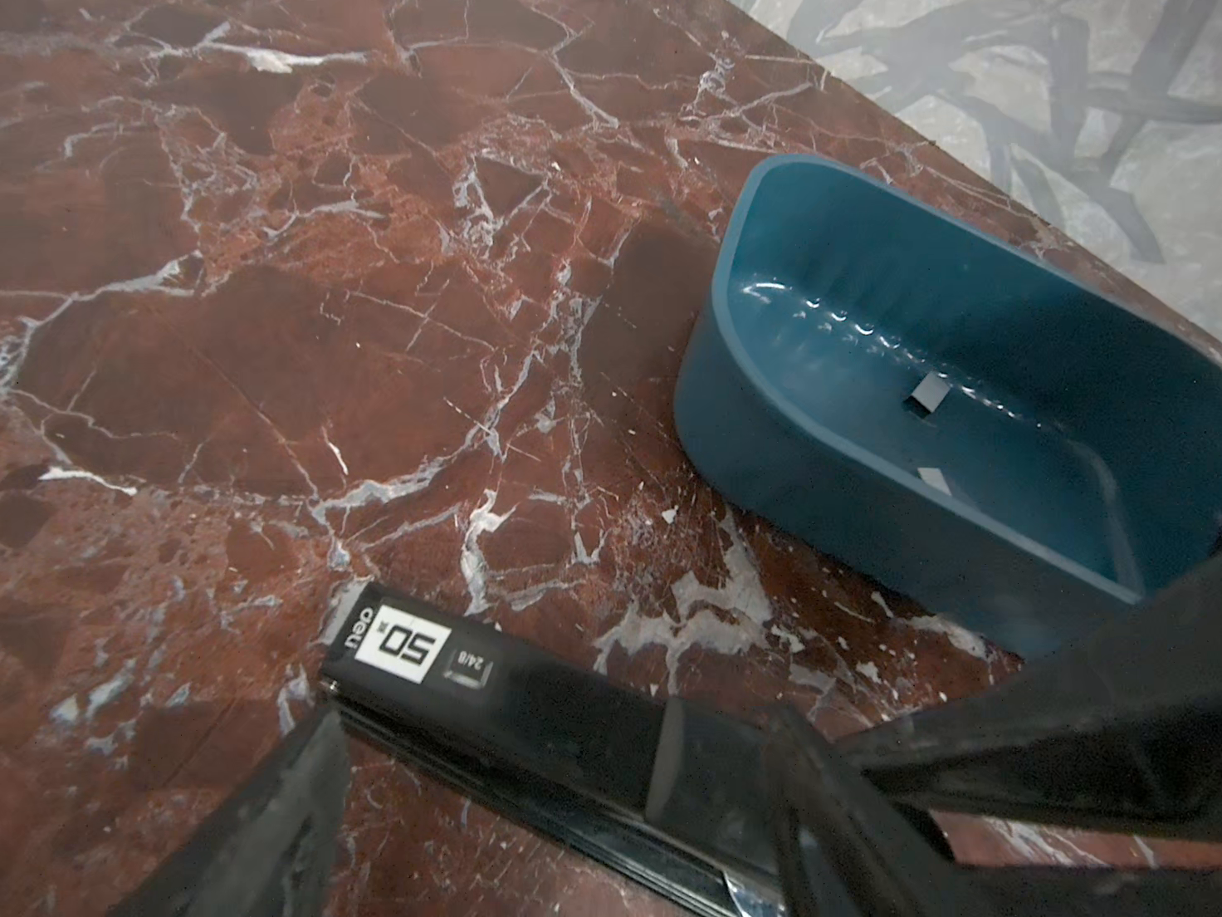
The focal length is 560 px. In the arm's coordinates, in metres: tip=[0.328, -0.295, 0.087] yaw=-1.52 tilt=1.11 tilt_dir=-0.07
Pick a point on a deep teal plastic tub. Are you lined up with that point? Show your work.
Deep teal plastic tub: at (752, 438)
Spot straight below the gripper: (514, 765)
Offset right in the image ≈ 0.077 m
Offset up in the image ≈ 0.088 m
Image right, in the arm's axes = (cos(yaw), sin(yaw)) = (cos(-1.52), sin(-1.52)) = (0.051, -0.999)
Image up, in the arm's axes = (-sin(yaw), cos(yaw)) = (0.999, 0.051)
Move = offset right × image right + offset up × image up = 0.077 × (0.051, -0.999) + 0.088 × (0.999, 0.051) = (0.092, -0.072) m
Goal = tip + move = (0.328, -0.295) + (0.092, -0.072) = (0.420, -0.367) m
Length of the move = √(0.092² + (-0.072)²) = 0.117 m
Lined up (within 0.02 m)? 0.117 ≥ 0.02, so no
